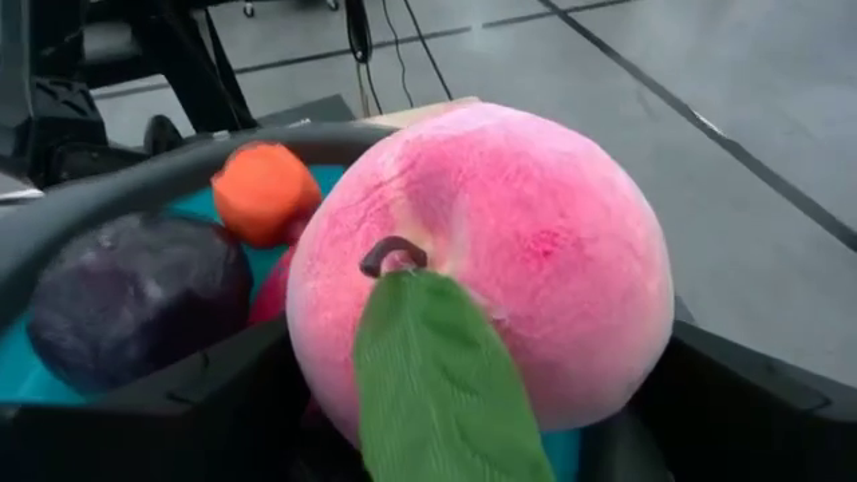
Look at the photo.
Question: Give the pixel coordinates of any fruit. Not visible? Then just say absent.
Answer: (336, 336)

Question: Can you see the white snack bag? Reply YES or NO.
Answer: NO.

